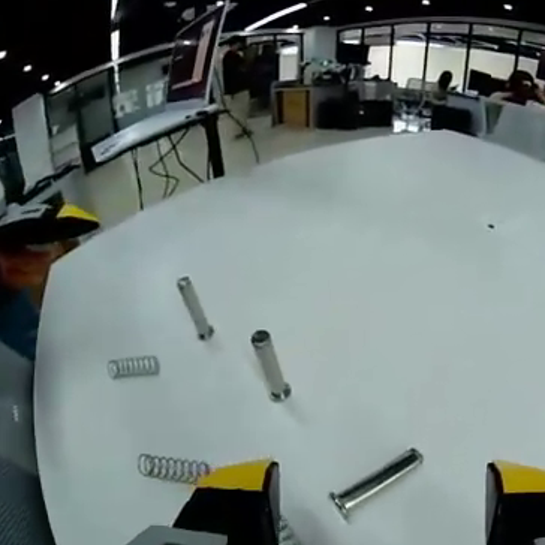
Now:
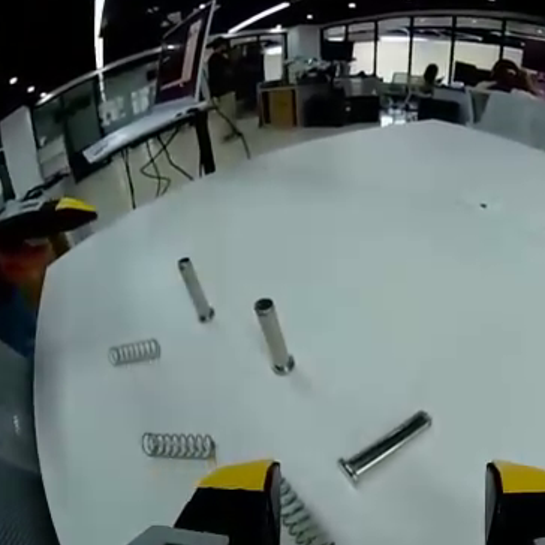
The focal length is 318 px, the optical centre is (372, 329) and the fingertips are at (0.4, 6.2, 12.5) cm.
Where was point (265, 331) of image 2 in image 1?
[262, 361]
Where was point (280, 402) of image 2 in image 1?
[276, 429]
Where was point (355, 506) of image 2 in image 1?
[346, 536]
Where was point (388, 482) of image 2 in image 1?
[379, 514]
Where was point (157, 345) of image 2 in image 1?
[156, 362]
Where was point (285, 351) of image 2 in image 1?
[281, 379]
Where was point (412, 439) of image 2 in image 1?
[402, 476]
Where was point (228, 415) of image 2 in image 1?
[223, 440]
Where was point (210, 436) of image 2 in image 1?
[205, 463]
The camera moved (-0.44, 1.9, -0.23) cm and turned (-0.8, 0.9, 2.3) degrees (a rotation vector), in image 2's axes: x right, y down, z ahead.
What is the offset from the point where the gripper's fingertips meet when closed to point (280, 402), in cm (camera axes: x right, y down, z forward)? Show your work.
Match in image 1: (276, 429)
Lens distortion: too large to triangulate
Depth ~ 19.8 cm
Right of the camera ~ -6.0 cm
Down from the camera ~ 4.7 cm
Offset = (right, down, depth) - fingertips = (-6.0, 4.7, 19.8) - (0.4, 6.2, 12.5) = (-6.4, -1.5, 7.3) cm
Is that point where the fingertips would close? no
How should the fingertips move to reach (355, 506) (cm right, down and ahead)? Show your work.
Match in image 1: (346, 536)
Lens distortion: too large to triangulate
Depth ~ 15.2 cm
Right of the camera ~ -0.9 cm
Down from the camera ~ 9.6 cm
Offset = (right, down, depth) - fingertips = (-0.9, 9.6, 15.2) - (0.4, 6.2, 12.5) = (-1.3, 3.4, 2.7) cm
Is that point where the fingertips would close? no
